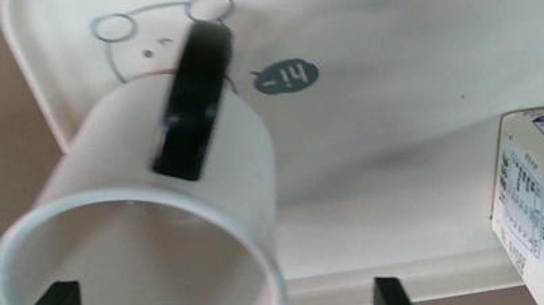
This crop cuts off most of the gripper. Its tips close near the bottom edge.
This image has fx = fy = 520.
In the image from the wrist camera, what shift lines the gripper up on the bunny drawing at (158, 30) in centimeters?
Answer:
Left: 3.3 cm and up: 8.5 cm
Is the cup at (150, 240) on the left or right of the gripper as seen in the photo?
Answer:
Left
